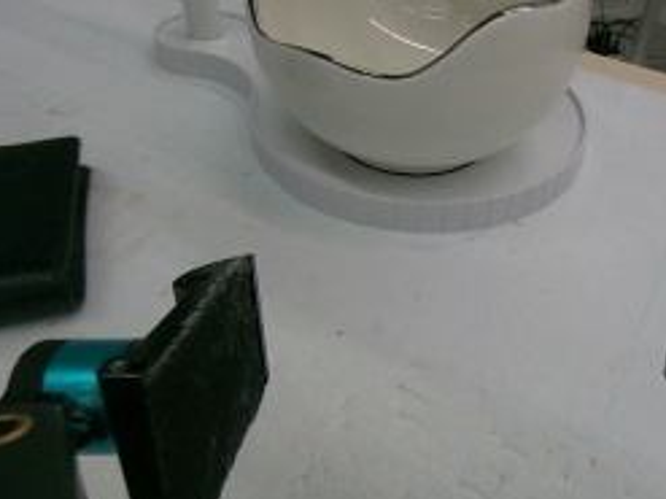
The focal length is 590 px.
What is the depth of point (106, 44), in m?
0.348
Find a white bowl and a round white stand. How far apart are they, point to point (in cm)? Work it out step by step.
White bowl: at (419, 79), depth ≈ 19.2 cm
Round white stand: at (486, 195), depth ≈ 24.7 cm
Offset in the image plane ≈ 3.9 cm
Depth offset = 24.7 - 19.2 = 5.5 cm
Straight-line distance = √(offset in the image plane² + depth offset²) = √(3.9² + 5.5²) = 6.7 cm
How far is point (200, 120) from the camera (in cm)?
29.8
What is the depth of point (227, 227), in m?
0.243
